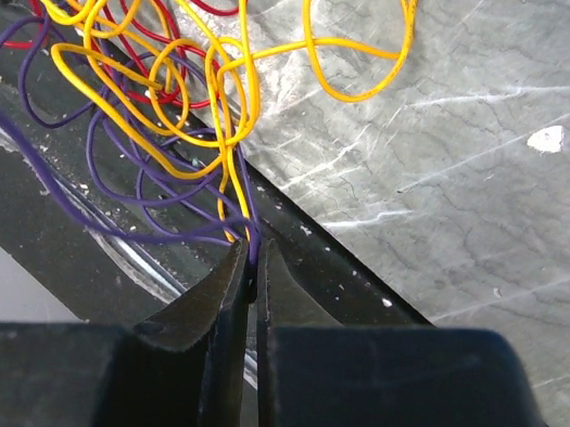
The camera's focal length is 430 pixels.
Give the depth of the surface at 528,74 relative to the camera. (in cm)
12.9 centimeters
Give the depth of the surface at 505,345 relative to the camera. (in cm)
3.4 centimeters
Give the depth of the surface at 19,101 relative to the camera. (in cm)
18.0 centimeters
